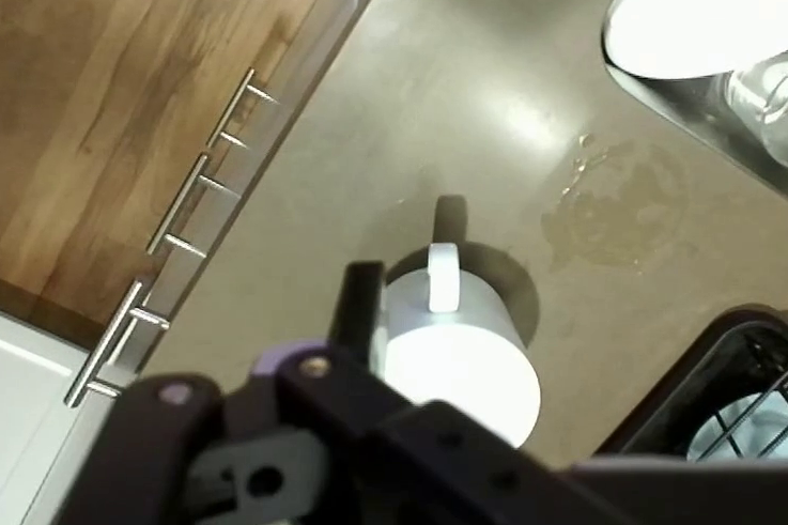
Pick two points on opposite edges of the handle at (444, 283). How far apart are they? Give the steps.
True span ~ 3.3 cm
Endpoints: (444, 243), (444, 312)
Span in the image = 312 - 243 = 69 px
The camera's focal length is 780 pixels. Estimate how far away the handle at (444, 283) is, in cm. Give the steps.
Depth = focal length * true span / span in the image = 780 * 3.3 / 69 = 37.3 cm
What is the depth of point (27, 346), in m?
1.326
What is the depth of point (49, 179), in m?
1.351
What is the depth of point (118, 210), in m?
1.385
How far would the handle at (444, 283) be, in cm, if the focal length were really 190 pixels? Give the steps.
Depth = focal length * true span / span in the image = 190 * 3.3 / 69 = 9.1 cm
